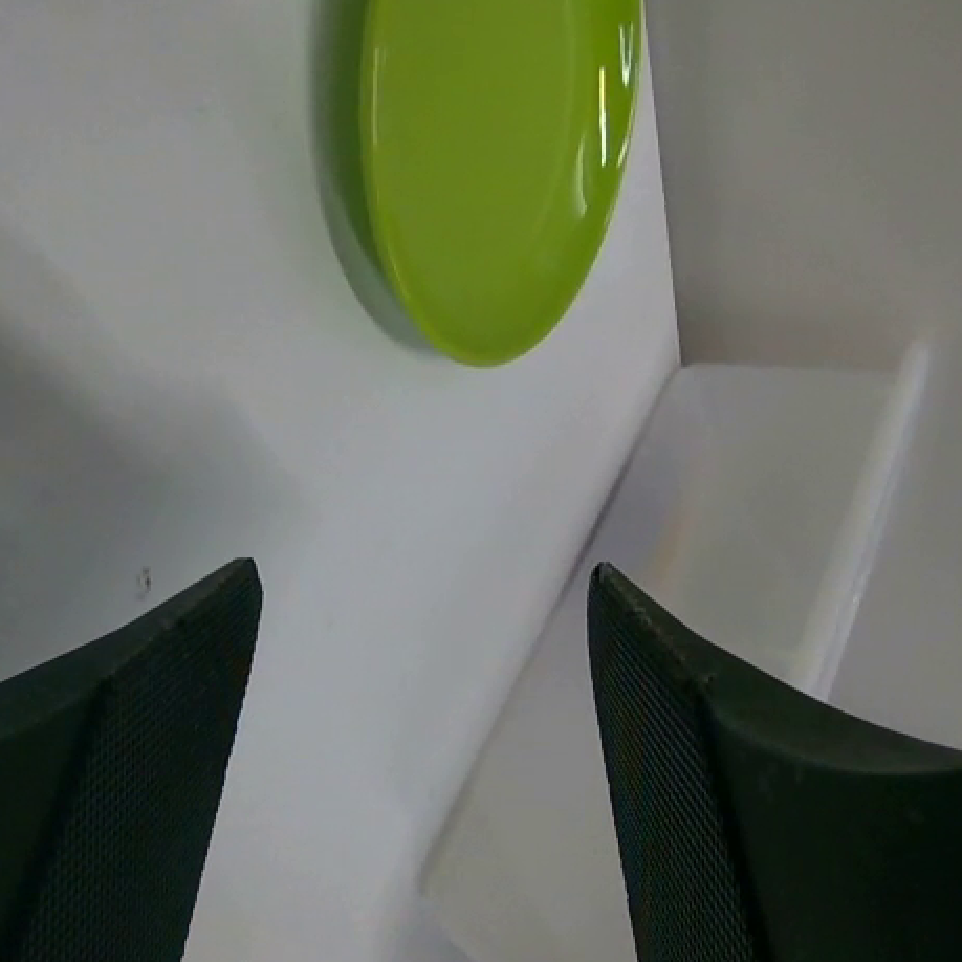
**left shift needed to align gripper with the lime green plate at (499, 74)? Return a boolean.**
false

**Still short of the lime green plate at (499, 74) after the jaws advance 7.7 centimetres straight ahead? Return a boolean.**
true

